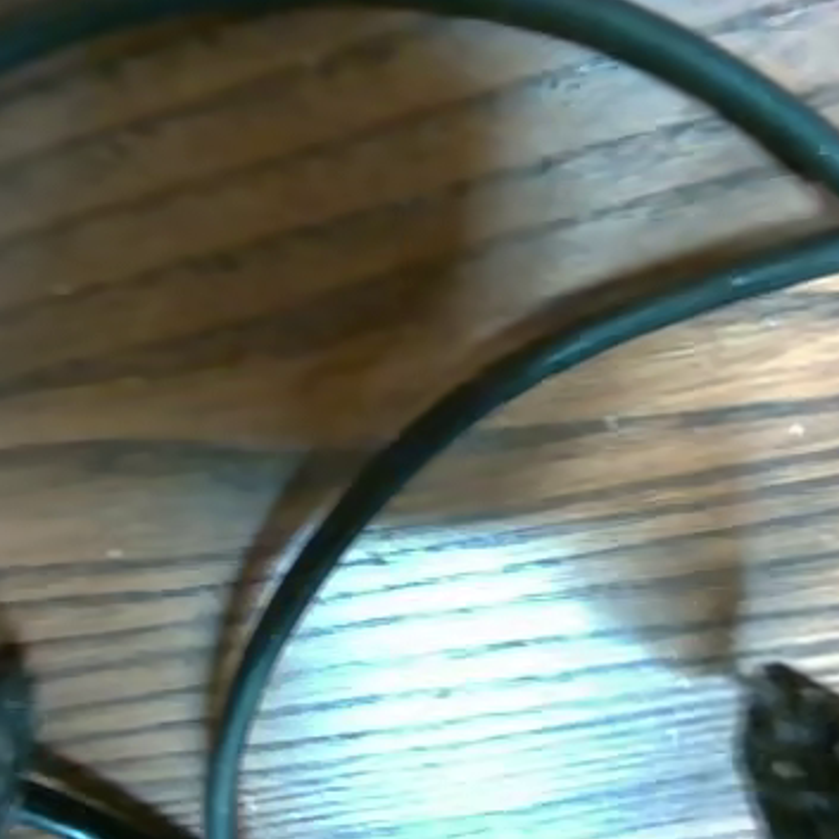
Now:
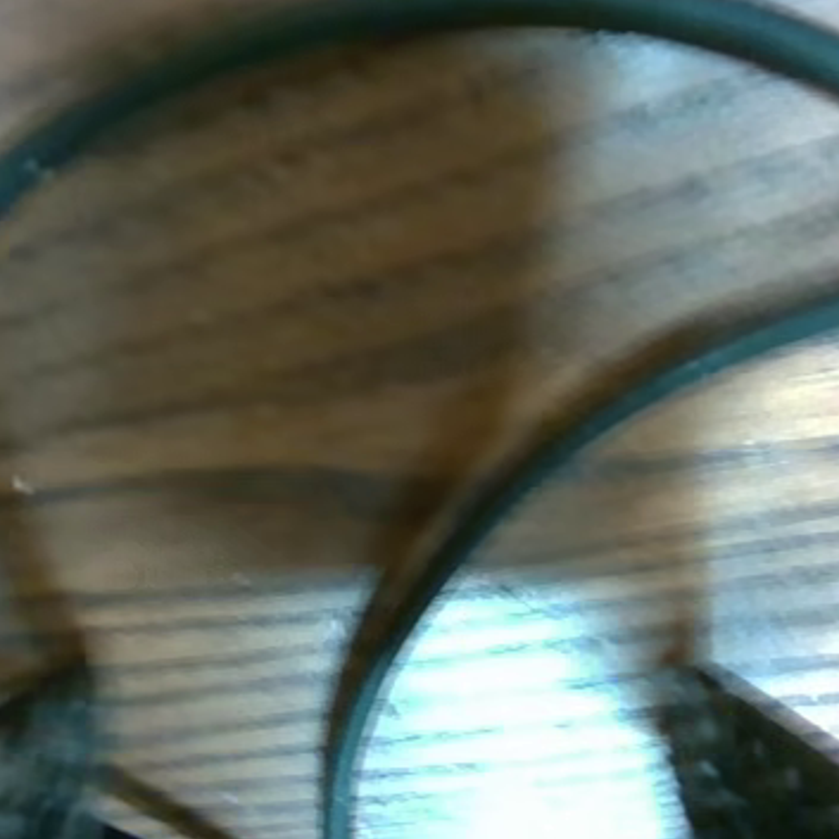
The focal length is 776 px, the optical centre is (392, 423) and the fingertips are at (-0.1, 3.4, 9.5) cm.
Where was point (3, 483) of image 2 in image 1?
out of view
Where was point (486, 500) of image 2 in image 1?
[370, 471]
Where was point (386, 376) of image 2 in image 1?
[252, 350]
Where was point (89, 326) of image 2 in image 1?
out of view
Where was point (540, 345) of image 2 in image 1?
[404, 322]
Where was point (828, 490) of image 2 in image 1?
[682, 464]
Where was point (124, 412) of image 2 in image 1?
out of view
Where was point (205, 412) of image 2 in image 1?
[70, 385]
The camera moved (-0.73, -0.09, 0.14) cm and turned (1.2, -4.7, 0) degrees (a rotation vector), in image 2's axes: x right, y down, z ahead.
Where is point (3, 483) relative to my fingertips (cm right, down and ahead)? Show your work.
Match in image 1: out of view, so can't triangulate
Depth ≈ 8.4 cm
Right of the camera = (x − centre x) × depth ÷ focal length = (3 − 392) × 8.4 ÷ 776 = -4.2 cm
Down from the camera = (y − centre y) × depth ÷ focal length = (483 − 423) × 8.4 ÷ 776 = 0.6 cm
From the fingertips = (right, down, depth) − fingertips = (-4.2, 0.6, 8.4) − (-0.1, 3.4, 9.5) = (-4.1, -2.8, -1.1) cm
Between the fingers? no
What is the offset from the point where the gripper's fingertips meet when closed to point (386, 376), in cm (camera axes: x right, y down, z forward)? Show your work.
Match in image 1: (252, 350)
Lens distortion: small
Without the rotation = (252, 350) rotated by (-1.2, 4.7, 0) degrees = (317, 367)
Parallax in x = 317 − 386 = -69 px
Pixels from centre = 317 − 392 = -75 px
Depth = (focal length × move right − pixels from centre × move ahead) ÷ parallax = (776 × (-0.73) − (-75) × 0.14) ÷ (-69) = (-566.48 − (-10.5)) ÷ (-69) = -555.98 ÷ (-69) = 8.1 cm
Right of the camera = (x − centre x) × depth ÷ focal length = (386 − 392) × 8.1 ÷ 776 = -0.1 cm
Down from the camera = (y − centre y) × depth ÷ focal length = (376 − 423) × 8.1 ÷ 776 = -0.5 cm
From the fingertips = (right, down, depth) − fingertips = (-0.1, -0.5, 8.1) − (-0.1, 3.4, 9.5) = (0.0, -3.9, -1.4) cm
Between the fingers? no
